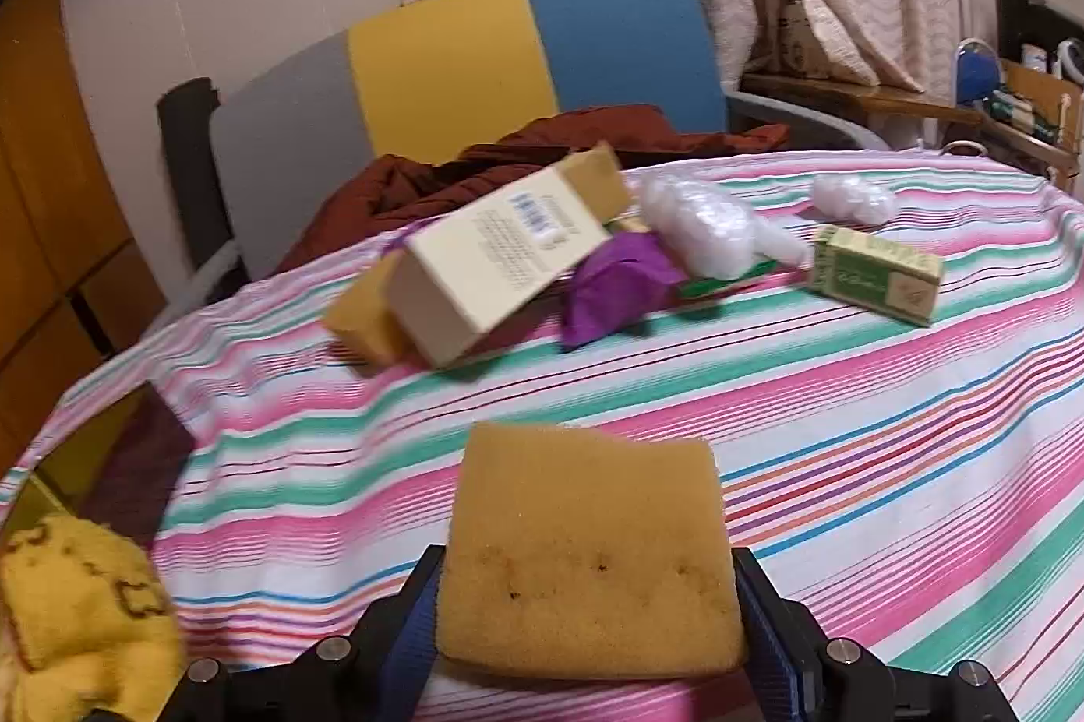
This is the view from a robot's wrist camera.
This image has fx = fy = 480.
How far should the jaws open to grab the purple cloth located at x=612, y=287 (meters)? 0.039 meters
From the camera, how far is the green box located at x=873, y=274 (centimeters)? 19.9 centimeters
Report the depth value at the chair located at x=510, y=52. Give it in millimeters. 719 millimeters
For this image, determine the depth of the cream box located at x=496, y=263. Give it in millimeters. 189 millimeters
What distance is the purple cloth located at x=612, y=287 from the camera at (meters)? 0.201 meters
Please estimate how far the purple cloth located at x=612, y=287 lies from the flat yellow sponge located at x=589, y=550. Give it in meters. 0.133 meters
